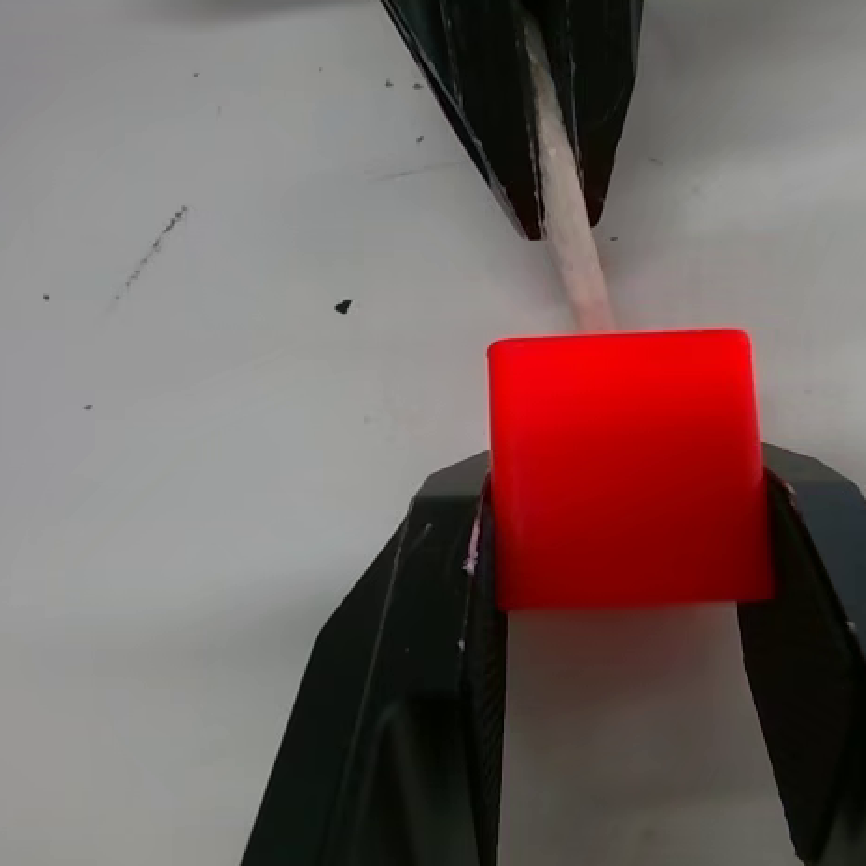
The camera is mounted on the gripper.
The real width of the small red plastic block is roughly 3 cm.
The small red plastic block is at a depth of 8 cm.
